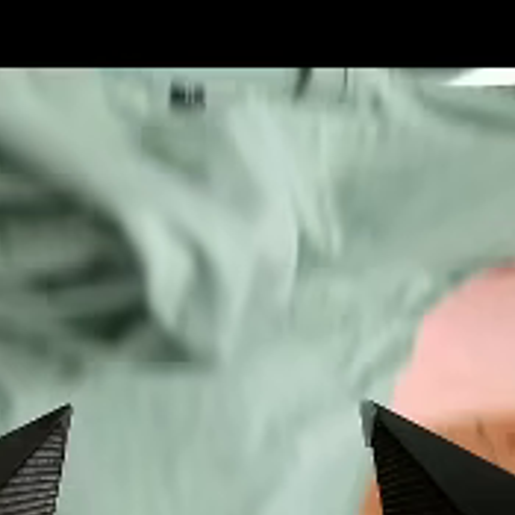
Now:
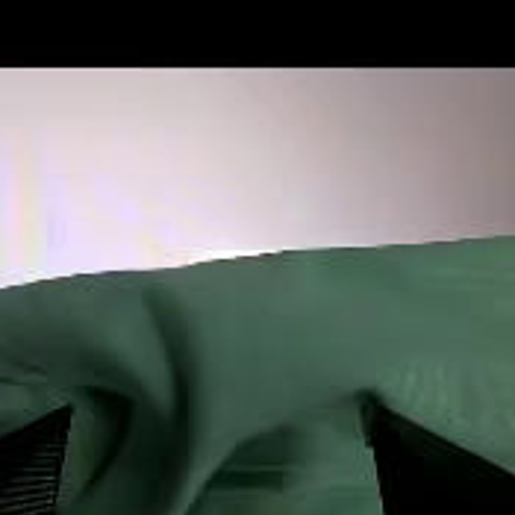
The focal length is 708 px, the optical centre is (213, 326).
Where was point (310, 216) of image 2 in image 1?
out of view
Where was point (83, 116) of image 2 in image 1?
out of view
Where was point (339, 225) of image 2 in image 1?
out of view
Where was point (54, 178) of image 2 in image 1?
out of view
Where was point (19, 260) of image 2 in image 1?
out of view
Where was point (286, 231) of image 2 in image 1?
out of view
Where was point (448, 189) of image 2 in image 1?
out of view
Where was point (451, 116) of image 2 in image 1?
out of view
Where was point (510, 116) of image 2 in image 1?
out of view
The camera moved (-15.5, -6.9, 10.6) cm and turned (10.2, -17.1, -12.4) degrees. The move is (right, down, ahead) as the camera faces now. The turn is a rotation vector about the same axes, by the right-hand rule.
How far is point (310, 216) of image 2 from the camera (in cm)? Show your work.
Same point in image 1: out of view, so can't triangulate
Depth by eye ≈ 20.9 cm
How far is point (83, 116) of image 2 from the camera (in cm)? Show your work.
Same point in image 1: out of view, so can't triangulate
Depth by eye ≈ 20.0 cm
